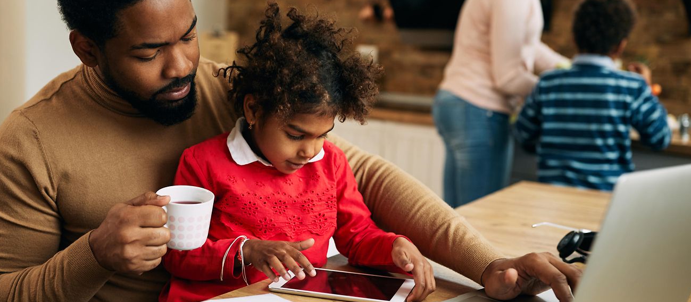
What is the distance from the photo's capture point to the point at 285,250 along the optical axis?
973 millimetres

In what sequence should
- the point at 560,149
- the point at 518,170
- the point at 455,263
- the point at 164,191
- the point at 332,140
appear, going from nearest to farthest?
the point at 164,191
the point at 455,263
the point at 332,140
the point at 560,149
the point at 518,170

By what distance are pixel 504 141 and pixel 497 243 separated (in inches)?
61.6

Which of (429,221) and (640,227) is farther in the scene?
(429,221)

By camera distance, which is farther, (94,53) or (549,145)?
(549,145)

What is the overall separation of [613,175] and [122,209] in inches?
77.6

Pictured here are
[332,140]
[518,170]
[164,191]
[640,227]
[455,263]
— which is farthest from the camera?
[518,170]

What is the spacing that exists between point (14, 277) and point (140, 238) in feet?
0.96

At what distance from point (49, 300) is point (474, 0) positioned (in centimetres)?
214

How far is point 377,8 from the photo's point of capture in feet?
12.9

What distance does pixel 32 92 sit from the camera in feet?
11.1

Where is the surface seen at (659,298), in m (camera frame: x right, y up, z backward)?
(0.39, -0.18, -0.85)

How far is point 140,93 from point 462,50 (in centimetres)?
194

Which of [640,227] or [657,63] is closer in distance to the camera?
[640,227]

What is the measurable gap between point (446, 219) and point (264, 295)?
38 cm

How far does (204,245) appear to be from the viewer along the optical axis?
3.52ft

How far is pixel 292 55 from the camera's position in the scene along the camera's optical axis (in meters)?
1.19

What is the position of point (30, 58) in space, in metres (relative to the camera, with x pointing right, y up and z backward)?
(-1.57, 0.46, -3.34)

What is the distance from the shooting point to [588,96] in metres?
2.40

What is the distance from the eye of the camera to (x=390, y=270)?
45.6 inches

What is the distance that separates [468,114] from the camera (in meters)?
2.83

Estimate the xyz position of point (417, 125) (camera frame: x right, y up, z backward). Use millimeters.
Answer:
(369, 130, -3527)

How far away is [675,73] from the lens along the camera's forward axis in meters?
3.21
